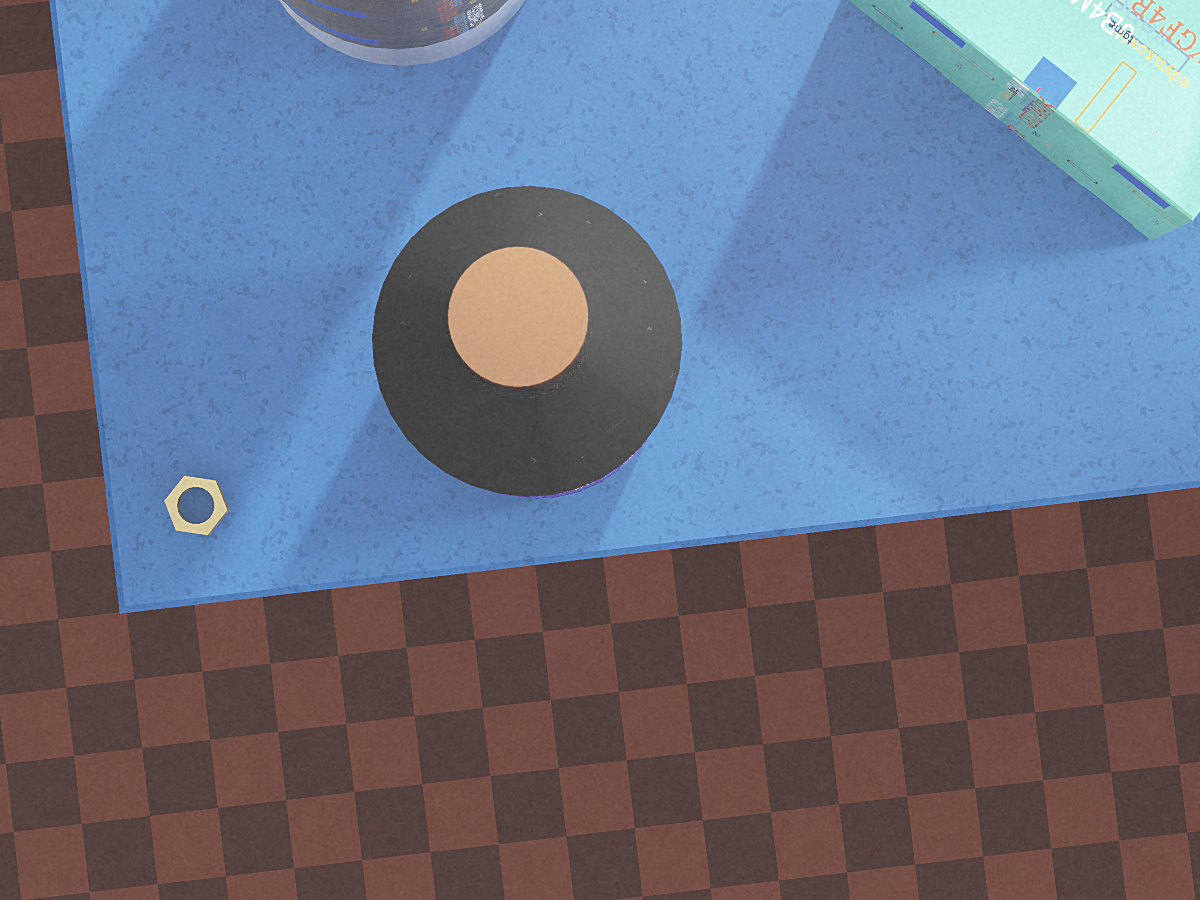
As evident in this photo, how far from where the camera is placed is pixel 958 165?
1.114 m

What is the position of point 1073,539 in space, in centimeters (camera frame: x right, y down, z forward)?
(24.1, 4.6, 192.5)

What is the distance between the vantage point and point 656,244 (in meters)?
1.113

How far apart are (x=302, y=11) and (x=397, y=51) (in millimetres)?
40

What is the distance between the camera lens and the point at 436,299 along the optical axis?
2.919 feet

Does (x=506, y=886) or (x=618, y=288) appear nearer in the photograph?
(x=618, y=288)

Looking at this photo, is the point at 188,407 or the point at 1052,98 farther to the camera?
the point at 188,407

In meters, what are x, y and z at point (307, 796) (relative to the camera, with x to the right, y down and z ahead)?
(-0.149, 0.176, 1.922)

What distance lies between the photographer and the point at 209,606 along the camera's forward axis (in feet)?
6.312

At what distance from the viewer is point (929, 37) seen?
1.073 m

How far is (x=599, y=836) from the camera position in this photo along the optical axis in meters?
1.922

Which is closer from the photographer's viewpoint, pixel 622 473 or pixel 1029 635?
pixel 622 473

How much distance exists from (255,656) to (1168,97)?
968 mm

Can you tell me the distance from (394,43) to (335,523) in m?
0.146

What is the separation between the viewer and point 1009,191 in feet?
3.653

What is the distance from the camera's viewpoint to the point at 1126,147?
3.399 ft

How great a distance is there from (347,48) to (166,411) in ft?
0.392
